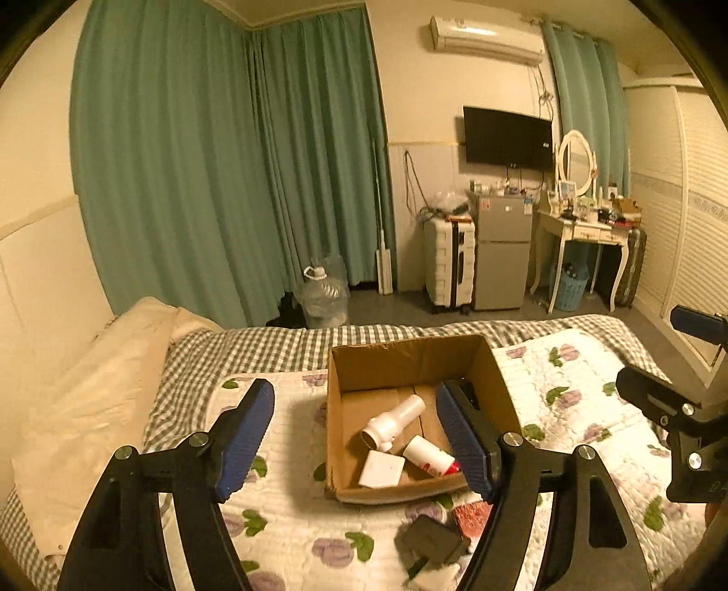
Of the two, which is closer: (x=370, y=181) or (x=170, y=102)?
(x=170, y=102)

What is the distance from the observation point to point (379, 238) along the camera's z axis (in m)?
2.143

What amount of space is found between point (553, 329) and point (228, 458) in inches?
25.28

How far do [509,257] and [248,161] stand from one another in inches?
74.04

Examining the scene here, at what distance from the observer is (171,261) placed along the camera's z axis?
103.6 cm

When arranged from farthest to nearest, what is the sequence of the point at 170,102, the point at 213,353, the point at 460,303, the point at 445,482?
1. the point at 460,303
2. the point at 170,102
3. the point at 213,353
4. the point at 445,482

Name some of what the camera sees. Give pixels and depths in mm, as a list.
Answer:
- white red-capped bottle (430, 457): 314 mm
- quilted floral bedspread (569, 364): 398 mm
- white hair dryer (394, 421): 347 mm
- flat white square (381, 469): 312 mm

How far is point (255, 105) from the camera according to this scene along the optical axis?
1.611 m

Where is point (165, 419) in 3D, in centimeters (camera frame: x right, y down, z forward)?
(-32.9, 19.0, 38.5)

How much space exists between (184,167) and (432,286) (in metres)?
1.670

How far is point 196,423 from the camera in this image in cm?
38.3

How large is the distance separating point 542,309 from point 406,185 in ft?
4.538

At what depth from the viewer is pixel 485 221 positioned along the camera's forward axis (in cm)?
153.6

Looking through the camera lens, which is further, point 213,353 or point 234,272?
point 234,272

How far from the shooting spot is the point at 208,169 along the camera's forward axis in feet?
4.040

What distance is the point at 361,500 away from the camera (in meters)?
0.246

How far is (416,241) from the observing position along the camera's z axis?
206.9 centimetres

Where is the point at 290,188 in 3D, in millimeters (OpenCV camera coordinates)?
(-491, -957, 2011)
